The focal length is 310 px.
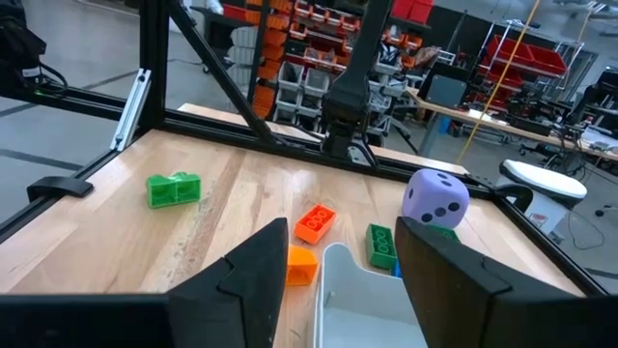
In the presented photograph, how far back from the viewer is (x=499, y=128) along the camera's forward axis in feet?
6.993

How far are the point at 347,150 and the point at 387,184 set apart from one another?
0.350ft

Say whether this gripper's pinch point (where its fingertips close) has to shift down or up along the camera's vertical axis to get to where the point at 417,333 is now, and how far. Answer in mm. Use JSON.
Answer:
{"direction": "down", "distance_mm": 143}

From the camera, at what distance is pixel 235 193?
18.34 inches

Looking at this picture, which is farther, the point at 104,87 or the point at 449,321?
the point at 104,87

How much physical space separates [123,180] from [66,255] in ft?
0.481

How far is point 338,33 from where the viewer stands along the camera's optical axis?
208.2 centimetres

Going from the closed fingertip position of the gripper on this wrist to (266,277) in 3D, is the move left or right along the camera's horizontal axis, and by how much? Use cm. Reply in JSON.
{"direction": "left", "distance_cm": 2.1}

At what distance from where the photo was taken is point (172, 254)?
333 mm

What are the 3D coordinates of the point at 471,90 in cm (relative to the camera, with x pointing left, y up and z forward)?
(-121.0, 63.9, 233.0)

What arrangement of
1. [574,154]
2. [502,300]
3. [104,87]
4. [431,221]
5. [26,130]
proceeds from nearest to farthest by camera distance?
[502,300], [431,221], [26,130], [574,154], [104,87]

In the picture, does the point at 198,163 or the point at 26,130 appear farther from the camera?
the point at 26,130

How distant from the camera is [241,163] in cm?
55.4

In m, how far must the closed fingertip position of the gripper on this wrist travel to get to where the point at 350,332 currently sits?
0.233

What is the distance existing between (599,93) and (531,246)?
305.8 cm

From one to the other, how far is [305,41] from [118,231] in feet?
7.019

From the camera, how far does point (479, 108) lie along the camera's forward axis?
2415 millimetres

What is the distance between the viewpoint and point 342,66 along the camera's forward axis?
2108 mm

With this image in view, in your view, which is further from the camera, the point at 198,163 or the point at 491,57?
the point at 491,57

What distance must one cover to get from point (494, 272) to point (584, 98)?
3.506 metres

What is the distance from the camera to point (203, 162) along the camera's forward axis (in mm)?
523

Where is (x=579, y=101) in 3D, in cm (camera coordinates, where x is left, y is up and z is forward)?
(-231.9, 64.2, 266.1)

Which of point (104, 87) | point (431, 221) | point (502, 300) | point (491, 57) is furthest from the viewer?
point (491, 57)

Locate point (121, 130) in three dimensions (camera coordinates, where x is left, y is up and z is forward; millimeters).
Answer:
(306, 74, 501)

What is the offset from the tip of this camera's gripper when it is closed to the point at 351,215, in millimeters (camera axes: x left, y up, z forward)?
(-55, -44, 385)

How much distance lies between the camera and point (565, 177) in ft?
6.359

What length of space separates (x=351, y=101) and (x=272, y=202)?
9.59 inches
